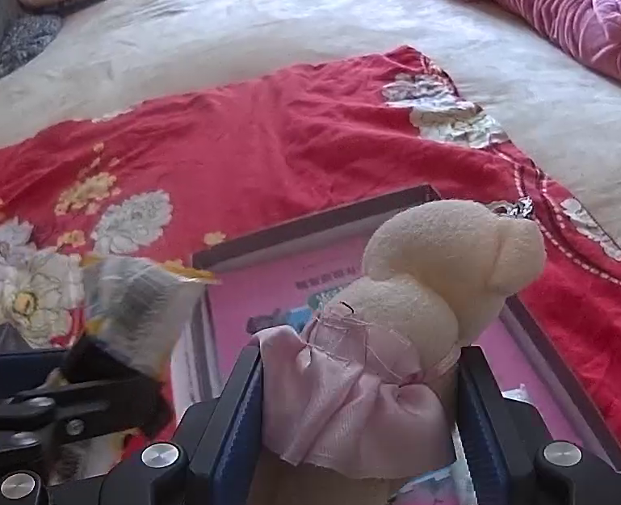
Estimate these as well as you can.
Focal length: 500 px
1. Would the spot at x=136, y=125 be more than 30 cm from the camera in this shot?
Yes.
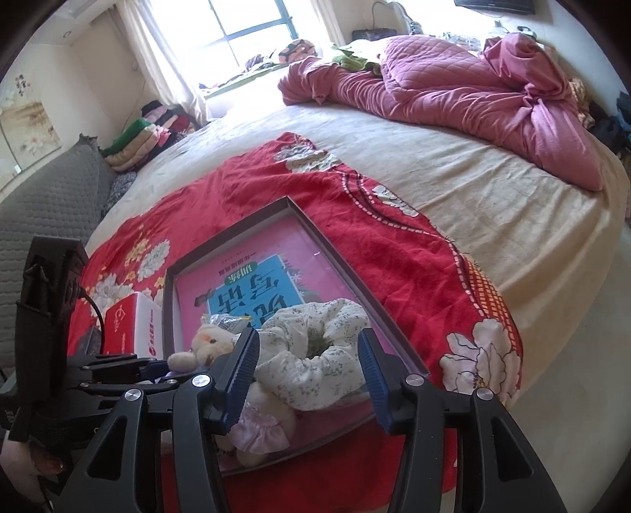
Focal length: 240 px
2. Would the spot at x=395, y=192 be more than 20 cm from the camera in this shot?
Yes.
